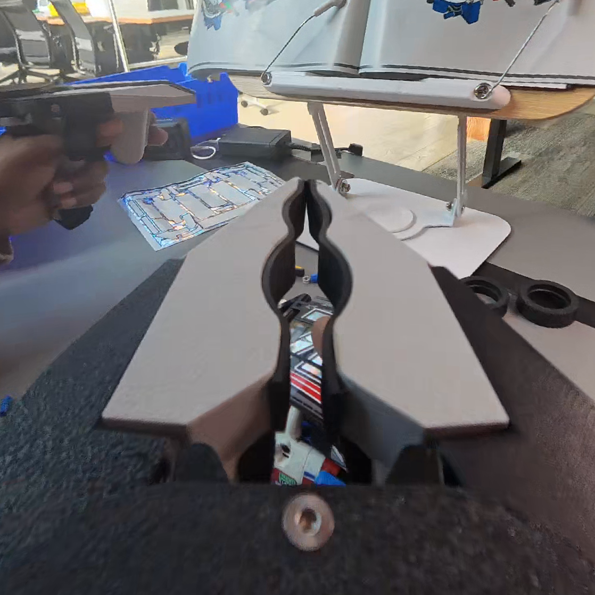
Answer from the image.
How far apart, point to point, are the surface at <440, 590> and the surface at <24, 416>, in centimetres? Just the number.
6.1
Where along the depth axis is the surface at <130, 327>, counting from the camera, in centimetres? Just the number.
8.2
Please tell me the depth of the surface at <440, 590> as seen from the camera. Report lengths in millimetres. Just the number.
50
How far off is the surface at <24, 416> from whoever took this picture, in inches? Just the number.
2.8
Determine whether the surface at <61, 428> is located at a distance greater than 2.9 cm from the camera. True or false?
true
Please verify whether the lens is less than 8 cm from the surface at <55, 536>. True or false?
true
